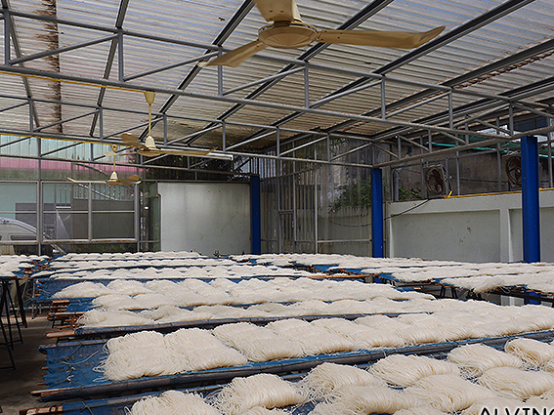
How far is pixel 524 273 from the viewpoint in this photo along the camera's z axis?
6.52 meters

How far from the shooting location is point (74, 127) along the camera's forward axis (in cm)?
1323

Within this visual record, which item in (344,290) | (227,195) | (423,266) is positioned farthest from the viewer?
(227,195)

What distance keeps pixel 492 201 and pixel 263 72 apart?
5499 millimetres

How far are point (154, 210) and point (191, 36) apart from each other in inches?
360

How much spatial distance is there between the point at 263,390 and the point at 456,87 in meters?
8.03

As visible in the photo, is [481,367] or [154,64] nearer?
[481,367]

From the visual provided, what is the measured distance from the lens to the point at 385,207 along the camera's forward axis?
13.7m

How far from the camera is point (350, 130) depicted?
1290 cm

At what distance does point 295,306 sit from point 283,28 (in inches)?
86.8

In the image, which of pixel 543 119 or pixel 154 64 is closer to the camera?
pixel 154 64

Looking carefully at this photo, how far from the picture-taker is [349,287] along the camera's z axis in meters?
5.35

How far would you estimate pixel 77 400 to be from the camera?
2218 mm

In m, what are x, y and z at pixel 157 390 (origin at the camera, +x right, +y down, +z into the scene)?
(-0.55, 0.84, 2.41)

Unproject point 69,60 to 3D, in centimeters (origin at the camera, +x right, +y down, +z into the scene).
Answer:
(-299, -214, 777)

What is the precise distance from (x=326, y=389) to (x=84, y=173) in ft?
43.3

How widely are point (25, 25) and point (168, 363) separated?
5750 millimetres

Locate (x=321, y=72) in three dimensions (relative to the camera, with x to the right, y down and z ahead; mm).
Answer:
(727, -2165, 8320)

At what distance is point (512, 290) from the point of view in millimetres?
5395

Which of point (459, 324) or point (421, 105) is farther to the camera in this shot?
point (421, 105)

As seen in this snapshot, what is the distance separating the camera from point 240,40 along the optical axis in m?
6.96

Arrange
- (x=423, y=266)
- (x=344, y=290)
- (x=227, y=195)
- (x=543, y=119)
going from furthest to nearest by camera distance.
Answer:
(x=227, y=195) → (x=543, y=119) → (x=423, y=266) → (x=344, y=290)

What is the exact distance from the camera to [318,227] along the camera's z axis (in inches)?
538
